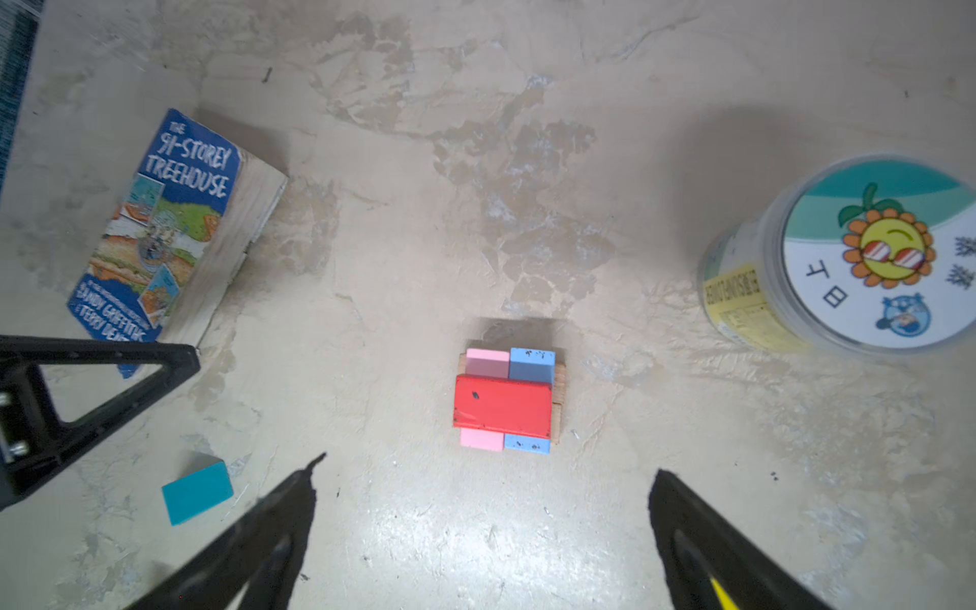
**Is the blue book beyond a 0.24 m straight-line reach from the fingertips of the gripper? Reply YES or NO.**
YES

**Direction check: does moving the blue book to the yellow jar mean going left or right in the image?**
right

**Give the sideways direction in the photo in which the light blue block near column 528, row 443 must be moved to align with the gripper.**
left

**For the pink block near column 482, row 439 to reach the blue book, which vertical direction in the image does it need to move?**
up

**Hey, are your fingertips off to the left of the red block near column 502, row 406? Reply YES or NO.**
YES

